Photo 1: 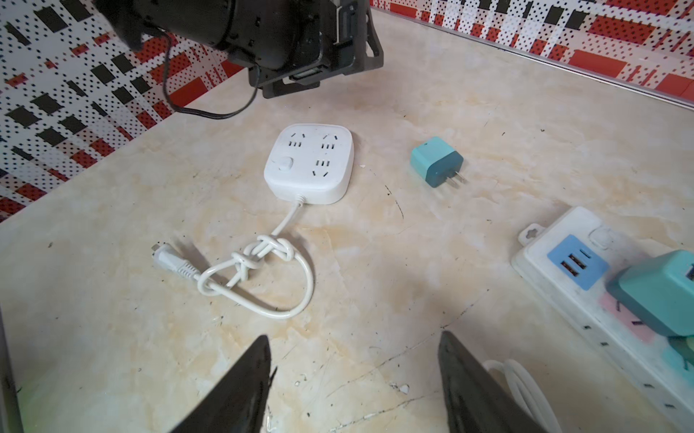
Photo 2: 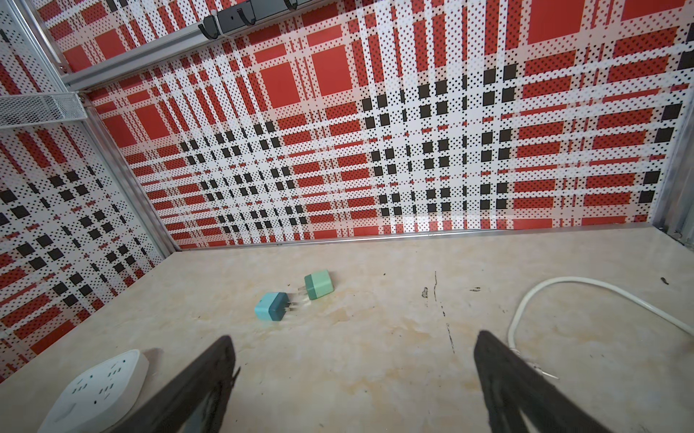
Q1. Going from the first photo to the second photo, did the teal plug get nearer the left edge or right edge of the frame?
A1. Left edge.

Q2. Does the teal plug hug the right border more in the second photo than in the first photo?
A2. No.

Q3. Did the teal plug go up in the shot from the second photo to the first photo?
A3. Yes.

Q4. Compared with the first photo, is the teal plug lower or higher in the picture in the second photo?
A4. Lower.

